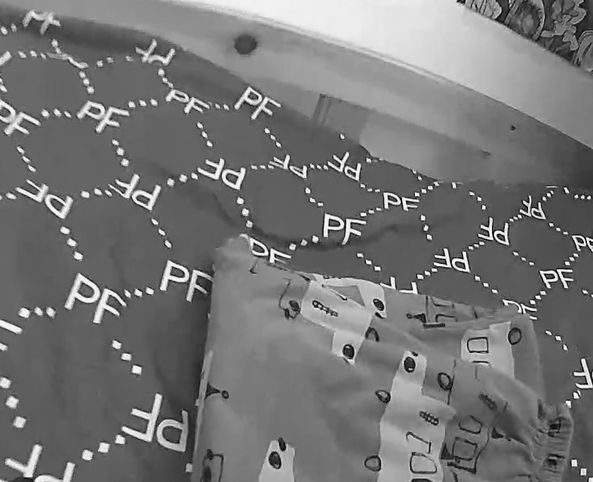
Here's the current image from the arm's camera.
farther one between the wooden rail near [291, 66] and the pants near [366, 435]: The wooden rail.
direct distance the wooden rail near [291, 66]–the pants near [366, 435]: 34.3 centimetres.
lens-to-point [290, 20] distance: 52.7 centimetres.
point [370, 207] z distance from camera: 45.0 centimetres.
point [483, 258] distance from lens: 45.4 centimetres.
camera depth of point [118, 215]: 33.4 centimetres.
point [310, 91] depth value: 50.1 centimetres.
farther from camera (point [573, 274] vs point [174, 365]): Point [573, 274].
